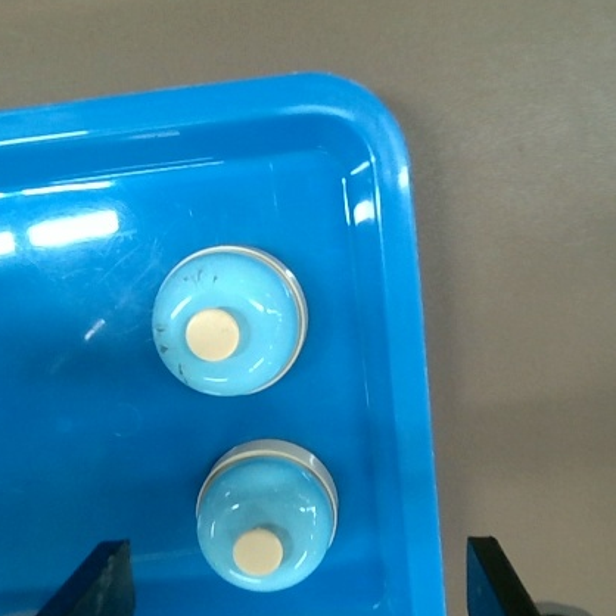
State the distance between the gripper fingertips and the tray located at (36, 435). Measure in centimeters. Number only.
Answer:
17
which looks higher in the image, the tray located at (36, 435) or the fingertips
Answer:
the tray located at (36, 435)
